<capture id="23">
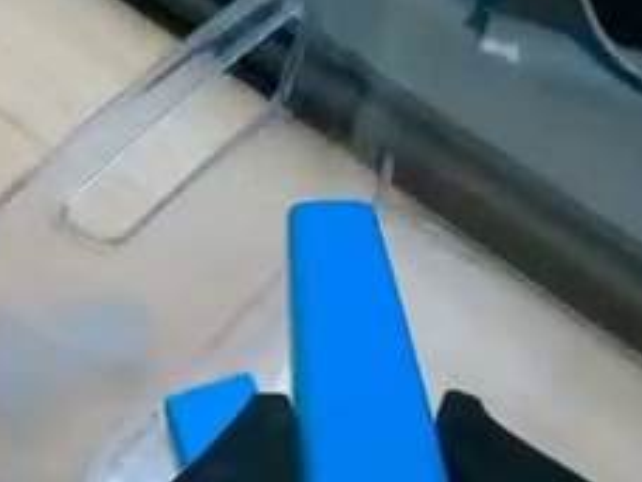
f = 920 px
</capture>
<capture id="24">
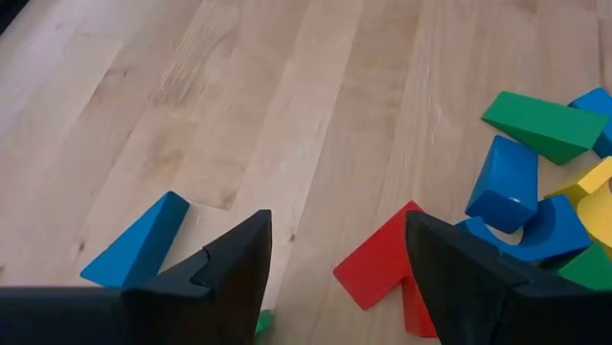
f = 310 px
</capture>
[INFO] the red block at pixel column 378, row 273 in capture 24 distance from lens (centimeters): 18
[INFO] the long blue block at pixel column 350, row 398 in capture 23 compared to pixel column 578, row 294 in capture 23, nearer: long blue block at pixel column 350, row 398 in capture 23
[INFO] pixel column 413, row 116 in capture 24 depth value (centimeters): 23
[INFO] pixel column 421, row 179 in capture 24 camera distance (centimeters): 21
